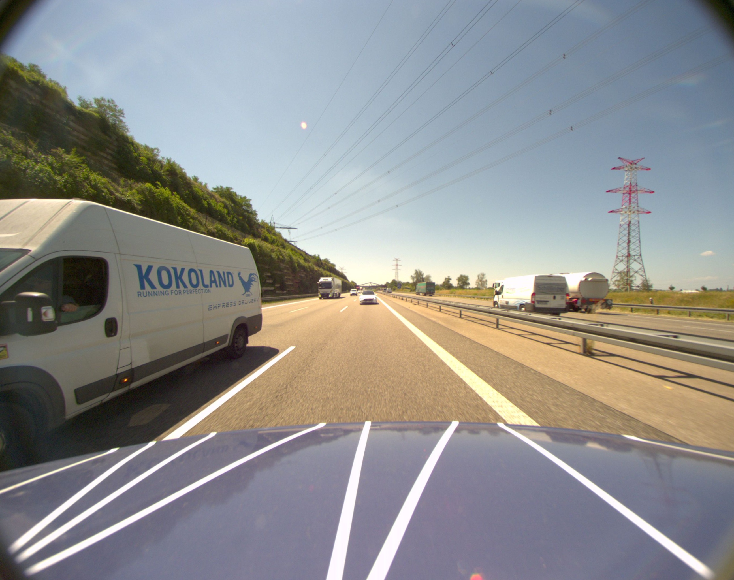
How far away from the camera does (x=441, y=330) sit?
999 cm

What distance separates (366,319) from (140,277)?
1121 centimetres

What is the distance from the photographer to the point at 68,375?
8.49ft

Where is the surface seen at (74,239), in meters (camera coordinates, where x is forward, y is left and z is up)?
(2.95, 3.36, 0.61)

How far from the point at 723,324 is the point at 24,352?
27.3 metres

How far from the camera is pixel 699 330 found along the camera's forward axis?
11619 millimetres

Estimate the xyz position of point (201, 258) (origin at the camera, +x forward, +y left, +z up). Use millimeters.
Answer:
(4897, 3167, 650)

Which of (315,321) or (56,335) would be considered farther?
(315,321)

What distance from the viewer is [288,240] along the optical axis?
77760 mm

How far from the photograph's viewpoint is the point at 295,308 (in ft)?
76.0

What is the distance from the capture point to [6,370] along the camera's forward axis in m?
2.17

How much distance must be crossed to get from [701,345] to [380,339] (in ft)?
32.1

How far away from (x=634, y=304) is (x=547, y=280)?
34.4 feet

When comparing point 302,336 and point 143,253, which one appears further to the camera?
point 302,336

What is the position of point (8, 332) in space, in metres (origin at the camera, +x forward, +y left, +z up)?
(2.22, 3.11, -0.34)

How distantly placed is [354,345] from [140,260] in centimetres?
534

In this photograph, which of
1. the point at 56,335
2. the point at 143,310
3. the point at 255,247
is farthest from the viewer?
the point at 255,247

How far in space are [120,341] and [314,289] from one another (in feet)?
237

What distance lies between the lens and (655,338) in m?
9.15

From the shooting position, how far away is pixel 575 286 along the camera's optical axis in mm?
11421

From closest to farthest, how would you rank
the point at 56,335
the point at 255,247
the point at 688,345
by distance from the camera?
1. the point at 56,335
2. the point at 688,345
3. the point at 255,247

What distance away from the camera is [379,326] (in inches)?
444

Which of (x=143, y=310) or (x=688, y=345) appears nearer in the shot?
(x=143, y=310)
